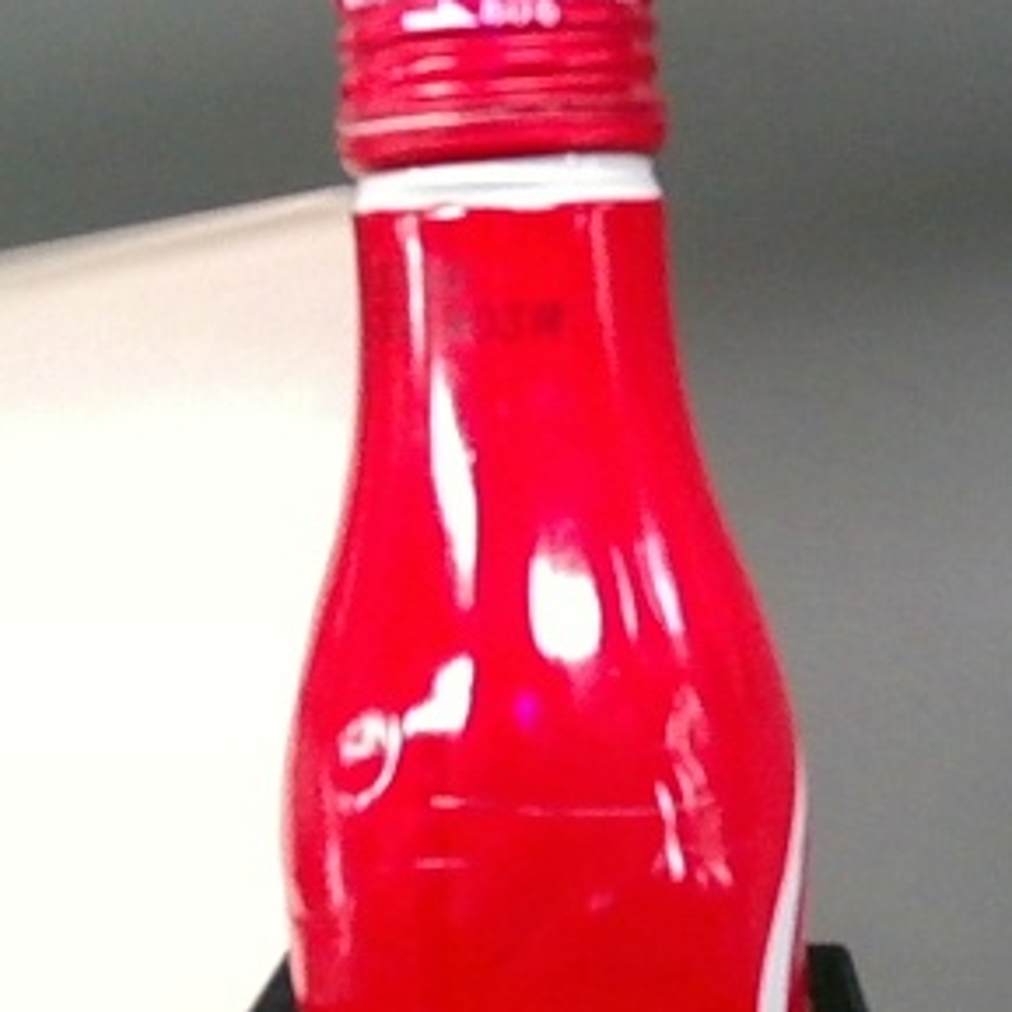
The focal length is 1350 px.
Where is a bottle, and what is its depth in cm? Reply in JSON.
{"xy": [544, 800], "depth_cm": 10.1}
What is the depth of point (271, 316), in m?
0.404
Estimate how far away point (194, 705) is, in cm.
40.8
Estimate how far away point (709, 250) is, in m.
0.392
